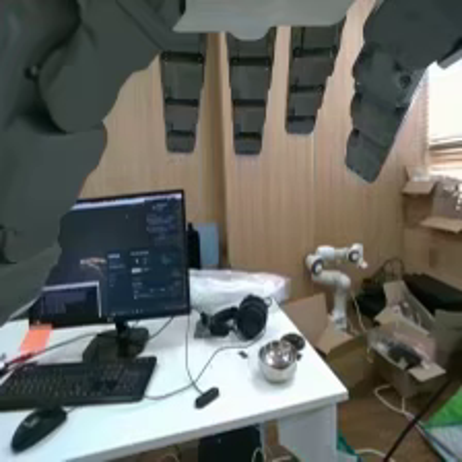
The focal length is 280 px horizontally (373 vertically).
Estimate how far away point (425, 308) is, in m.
2.051
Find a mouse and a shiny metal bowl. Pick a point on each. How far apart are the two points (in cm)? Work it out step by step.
Mouse: at (38, 425), depth ≈ 64.7 cm
Shiny metal bowl: at (277, 359), depth ≈ 77.1 cm
Difference in the image plane ≈ 57.5 cm
Depth difference = 77.1 − 64.7 = 12.4 cm
Distance = √(difference in the image plane² + depth difference²) = √(57.5² + 12.4²) = 58.8 cm
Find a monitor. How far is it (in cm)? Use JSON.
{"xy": [122, 260], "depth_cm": 95.2}
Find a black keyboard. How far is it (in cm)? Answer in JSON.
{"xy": [124, 380], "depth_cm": 78.9}
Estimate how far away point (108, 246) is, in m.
0.952
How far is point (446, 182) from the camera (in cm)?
241.5
